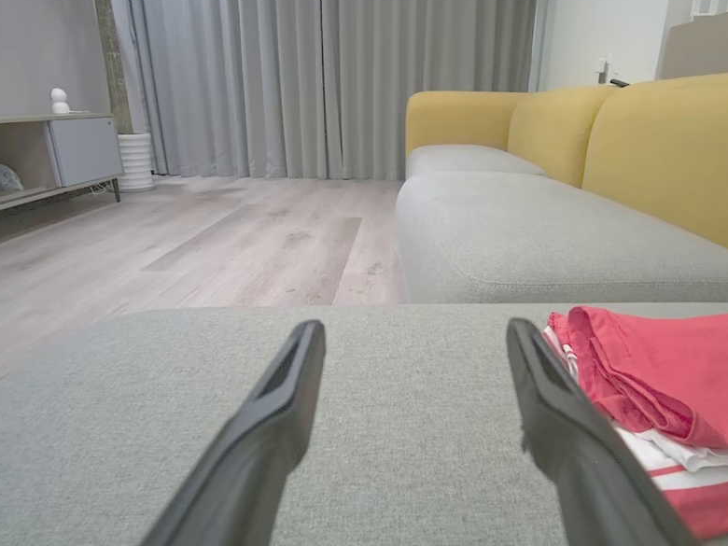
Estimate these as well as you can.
(1) Which is nearest the camera out of pixel (346,363) and pixel (366,69)?
Solution: Pixel (346,363).
(2) Depth estimate for pixel (381,235), please.
Solution: Approximately 2.10 m.
(3) For this image, determine the depth of pixel (686,187).
Solution: Approximately 0.97 m.
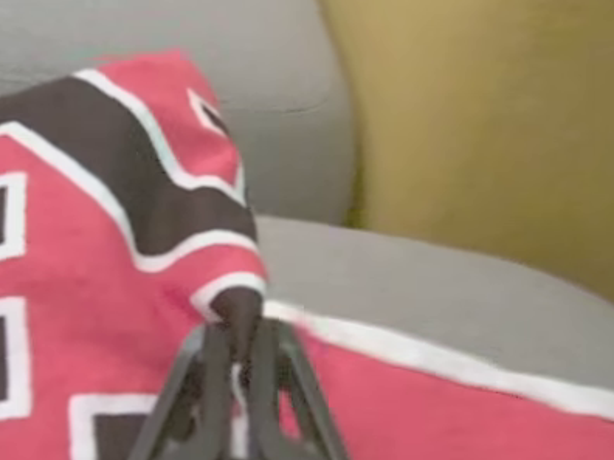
(4) Which is nearest the camera out of pixel (551,70) and pixel (357,367)?
Solution: Pixel (357,367).
(5) Depth estimate for pixel (548,219), please.
Solution: Approximately 0.46 m.
(6) For this image, determine the depth of pixel (47,278).
Solution: Approximately 0.10 m.
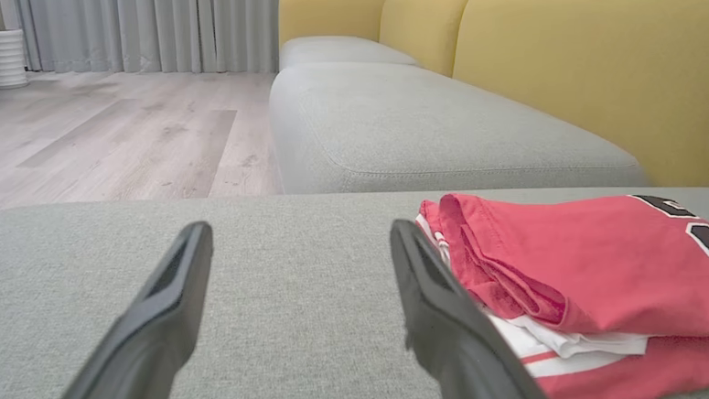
(7) Which is nearest the camera out of pixel (336,331) and pixel (572,215)?
Solution: Pixel (336,331).
(8) Depth estimate for pixel (290,173), please.
Solution: Approximately 0.91 m.
(9) For this image, determine the depth of pixel (393,22).
Solution: Approximately 2.41 m.
